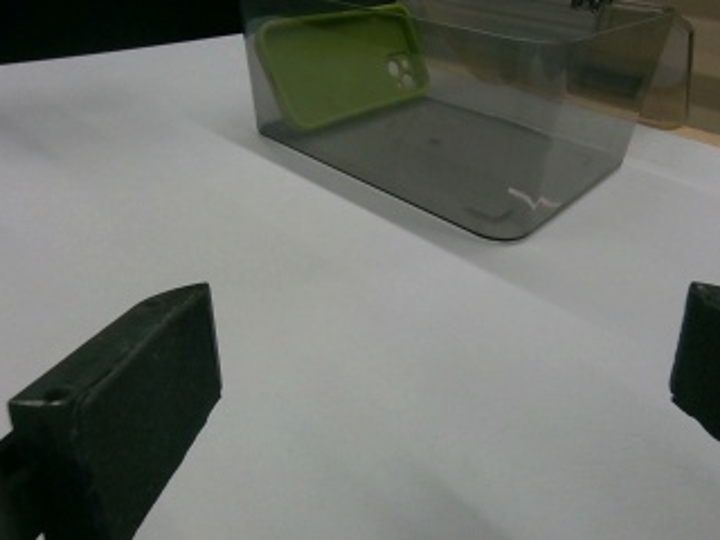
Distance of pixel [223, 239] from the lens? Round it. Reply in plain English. Approximately 26 cm.
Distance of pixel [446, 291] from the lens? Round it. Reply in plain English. Approximately 22 cm.
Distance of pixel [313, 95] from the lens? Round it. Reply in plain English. Approximately 30 cm.
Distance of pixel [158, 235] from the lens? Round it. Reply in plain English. Approximately 26 cm.
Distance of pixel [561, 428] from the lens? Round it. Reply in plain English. Approximately 16 cm.
